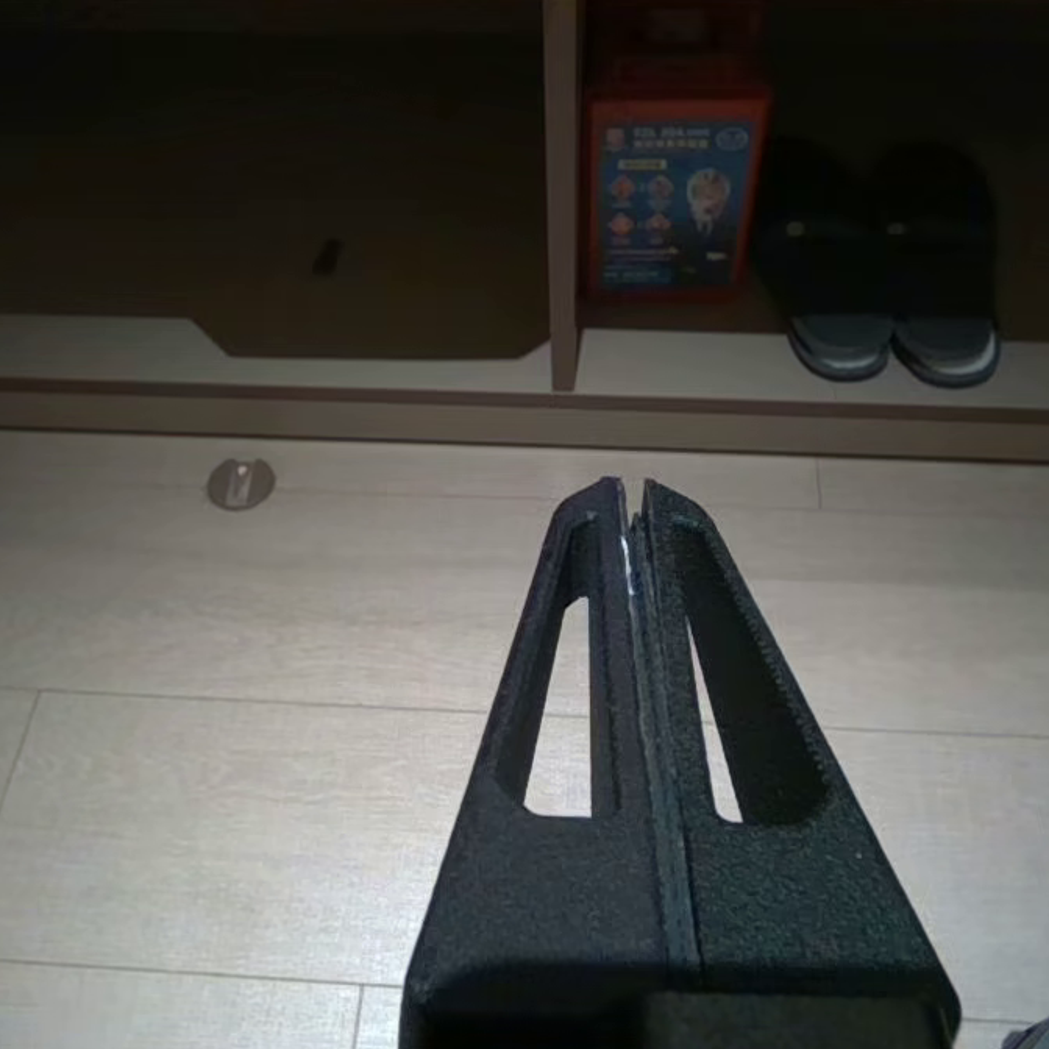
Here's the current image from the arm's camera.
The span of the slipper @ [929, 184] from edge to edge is 8.9 cm.
